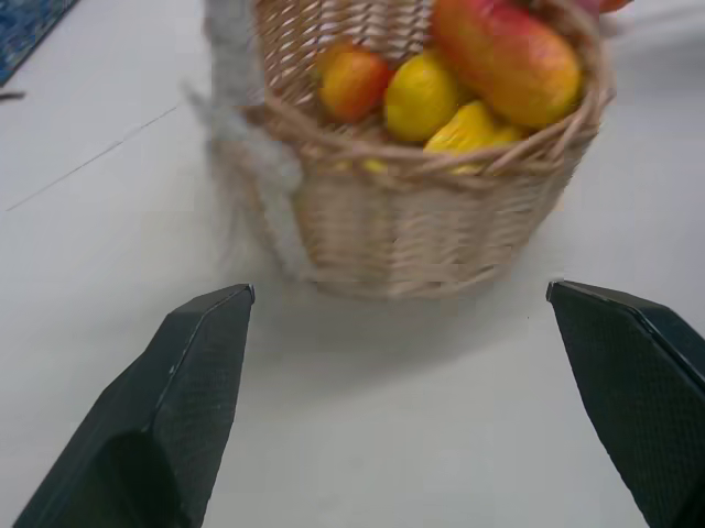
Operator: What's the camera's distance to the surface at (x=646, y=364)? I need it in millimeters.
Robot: 68 millimeters
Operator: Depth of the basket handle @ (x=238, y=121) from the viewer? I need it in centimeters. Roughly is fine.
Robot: 18 centimeters
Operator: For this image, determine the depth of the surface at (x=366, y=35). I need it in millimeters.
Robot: 313 millimeters
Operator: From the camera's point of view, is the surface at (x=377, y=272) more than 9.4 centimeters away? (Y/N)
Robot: Y
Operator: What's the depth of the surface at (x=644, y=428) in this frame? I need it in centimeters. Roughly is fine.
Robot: 7 centimeters
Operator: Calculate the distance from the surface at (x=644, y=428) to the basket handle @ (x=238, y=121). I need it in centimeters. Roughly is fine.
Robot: 17 centimeters
